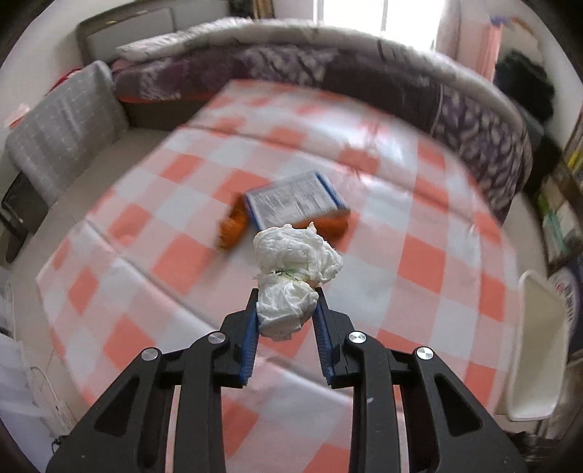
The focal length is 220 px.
Please determine whether point (x=237, y=336) is closer to the camera than point (x=197, y=66).

Yes

Has point (x=130, y=229) got more than 10 cm of space between it and the camera?

Yes

Would you say point (x=158, y=291) is behind point (x=169, y=225), depth-wise, from the camera's view?

No

For this image, determine the depth of point (x=359, y=294). A rough figure will do.

19 cm

What's the distance from my viewpoint to point (x=297, y=170)? A rough figure will do.

28 cm

I'd like to know the distance between point (x=169, y=225) and point (x=158, y=291). A rough figure will do.

8 cm

Measure how far point (x=297, y=170) and point (x=197, y=66) are from each other. A rough figure will do.

61 cm

